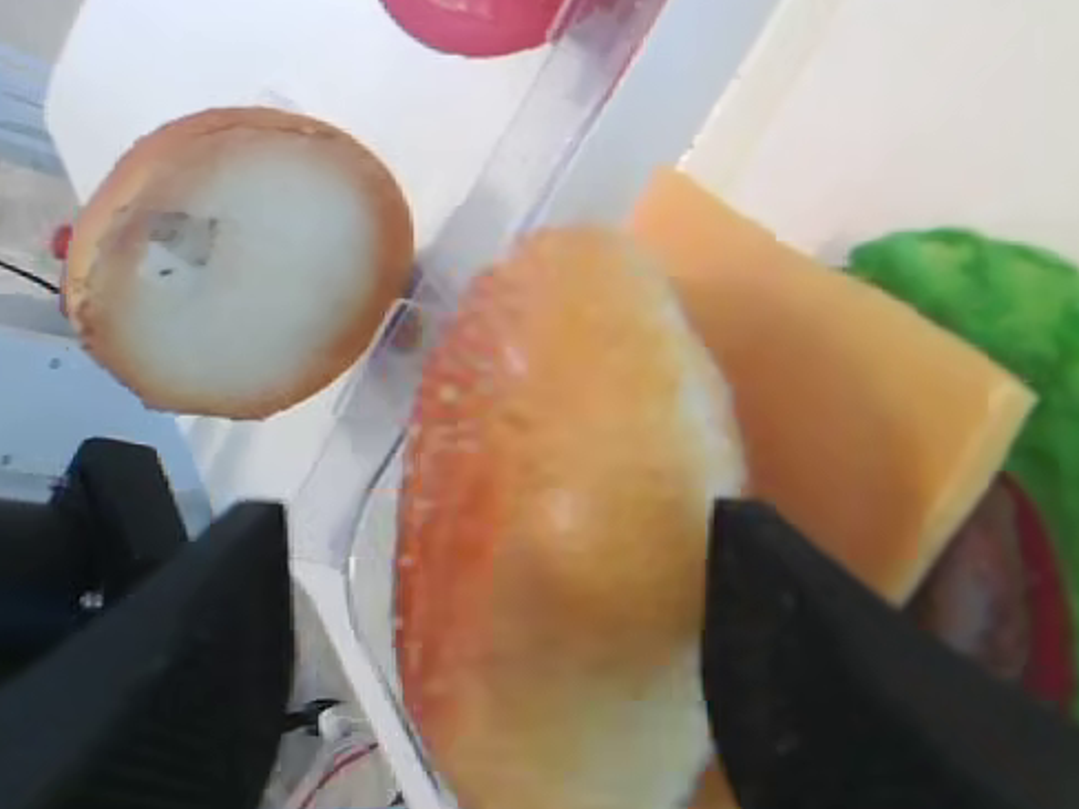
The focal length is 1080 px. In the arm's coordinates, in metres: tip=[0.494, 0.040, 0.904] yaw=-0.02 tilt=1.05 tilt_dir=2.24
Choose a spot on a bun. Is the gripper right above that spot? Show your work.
Bun: pixel (560, 538)
Spot straight below the gripper: (509, 572)
Offset right in the picture ≈ 0.006 m
Offset up in the picture ≈ 0.003 m
Picture right, in the arm's axes = (cos(yaw), sin(yaw)) = (cos(-0.02), sin(-0.02)) = (1.000, -0.020)
Picture up, in the arm's axes = (-sin(yaw), cos(yaw)) = (0.020, 1.000)
Move = offset right × picture right + offset up × picture up = 0.006 × (1.000, -0.020) + 0.003 × (0.020, 1.000) = (0.006, 0.003) m
Target = tip + move = (0.494, 0.040) + (0.006, 0.003) = (0.500, 0.043) m
Distance to move = √(0.006² + 0.003²) = 0.007 m
Lined up (within 0.02 m)? 0.007 < 0.02, so yes
